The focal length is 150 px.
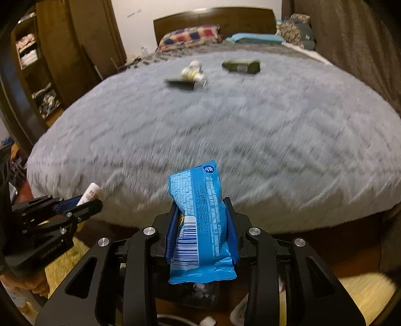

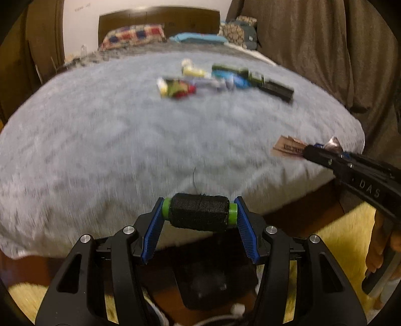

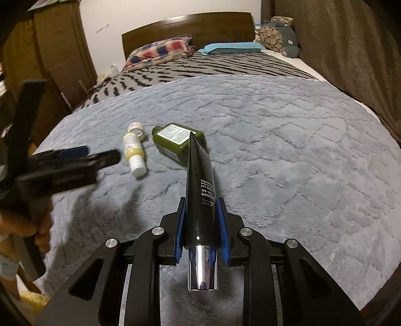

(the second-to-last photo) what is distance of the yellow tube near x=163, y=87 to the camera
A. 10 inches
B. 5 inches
A

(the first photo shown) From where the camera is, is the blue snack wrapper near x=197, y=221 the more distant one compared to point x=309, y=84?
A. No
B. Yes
A

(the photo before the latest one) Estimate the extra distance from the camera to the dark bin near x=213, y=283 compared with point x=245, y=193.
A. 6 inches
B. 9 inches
B

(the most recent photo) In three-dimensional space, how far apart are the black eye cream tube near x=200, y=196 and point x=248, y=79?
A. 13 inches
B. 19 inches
B

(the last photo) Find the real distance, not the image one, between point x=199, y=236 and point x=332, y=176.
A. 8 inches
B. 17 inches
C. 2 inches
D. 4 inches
A

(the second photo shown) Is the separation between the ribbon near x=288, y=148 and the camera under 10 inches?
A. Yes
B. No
A

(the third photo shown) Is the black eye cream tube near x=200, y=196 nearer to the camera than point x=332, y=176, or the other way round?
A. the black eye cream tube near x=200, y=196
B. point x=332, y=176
A

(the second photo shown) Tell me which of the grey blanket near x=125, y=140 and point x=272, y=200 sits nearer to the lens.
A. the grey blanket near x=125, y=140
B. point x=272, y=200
A

